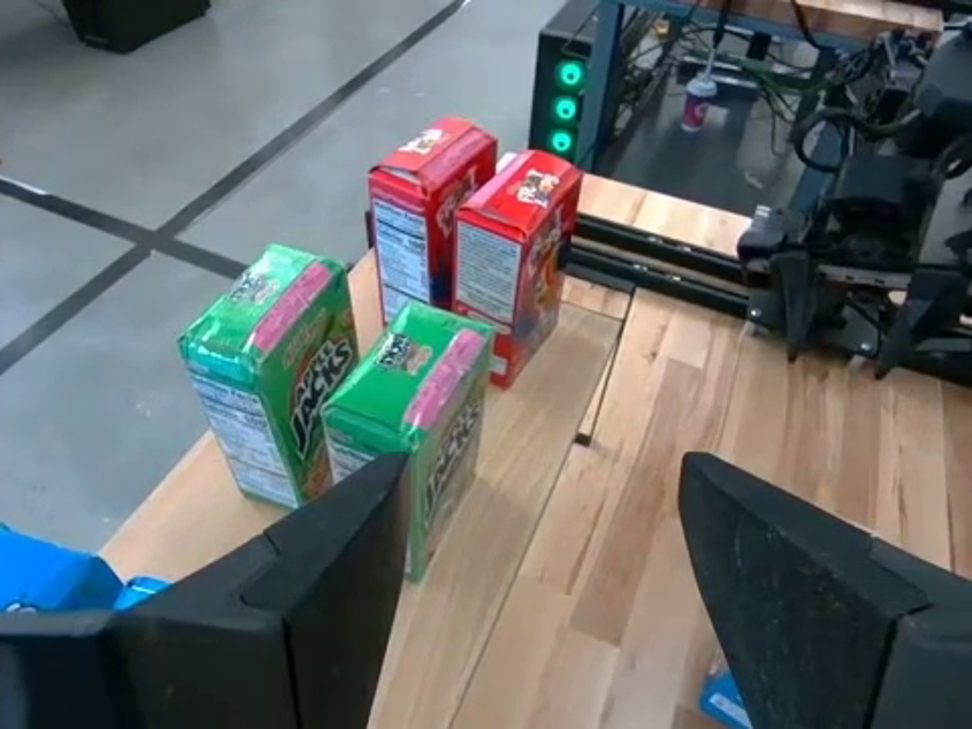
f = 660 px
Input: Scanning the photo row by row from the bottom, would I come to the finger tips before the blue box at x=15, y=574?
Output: No.
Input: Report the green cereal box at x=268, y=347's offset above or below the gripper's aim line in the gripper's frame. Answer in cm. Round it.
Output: The gripper should go 3 centimetres down.
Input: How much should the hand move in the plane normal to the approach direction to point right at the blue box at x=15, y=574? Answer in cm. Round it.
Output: It's 15 centimetres to the left and 7 centimetres down.
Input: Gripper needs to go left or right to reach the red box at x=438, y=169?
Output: Left for the red box at x=438, y=169.
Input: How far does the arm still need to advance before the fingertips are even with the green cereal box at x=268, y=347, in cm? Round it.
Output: About 16 centimetres along the axis.
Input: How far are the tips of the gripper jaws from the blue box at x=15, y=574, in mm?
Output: Estimated at 179 millimetres.
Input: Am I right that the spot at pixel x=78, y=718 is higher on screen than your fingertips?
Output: No.
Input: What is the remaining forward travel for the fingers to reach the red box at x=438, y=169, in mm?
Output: Something like 274 millimetres.
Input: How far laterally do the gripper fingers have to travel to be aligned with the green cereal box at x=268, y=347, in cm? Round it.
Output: Maybe 10 centimetres to the left.
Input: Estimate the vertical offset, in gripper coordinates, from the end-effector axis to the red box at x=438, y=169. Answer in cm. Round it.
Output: The up/down offset of the red box at x=438, y=169 from the tool axis, in gripper coordinates, is 4 centimetres up.
